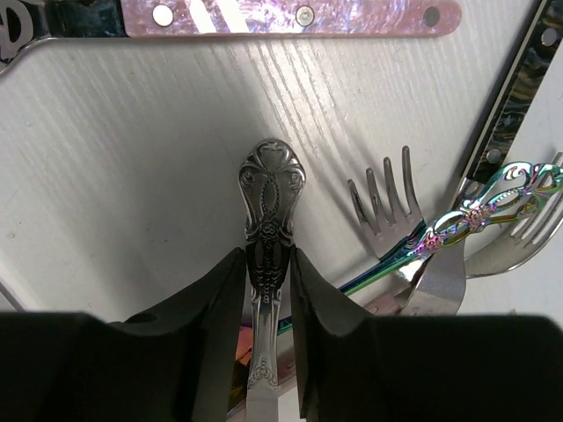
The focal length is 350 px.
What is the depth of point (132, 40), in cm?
11.6
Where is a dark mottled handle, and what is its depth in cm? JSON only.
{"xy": [529, 61], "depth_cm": 12.7}
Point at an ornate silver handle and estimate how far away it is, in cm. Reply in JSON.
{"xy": [273, 173], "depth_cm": 13.3}
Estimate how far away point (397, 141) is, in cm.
14.1
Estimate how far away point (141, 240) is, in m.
0.141
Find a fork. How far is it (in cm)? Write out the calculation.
Pixel: (526, 236)
Endpoints: (509, 227), (531, 256)
Apparent size = sqrt((531 - 509)**2 + (256 - 227)**2) = 36 px
Actual size ~ 1.6 cm
Distance = focal length * actual size / apparent size = 350 * 1.6 / 36 = 15.6 cm
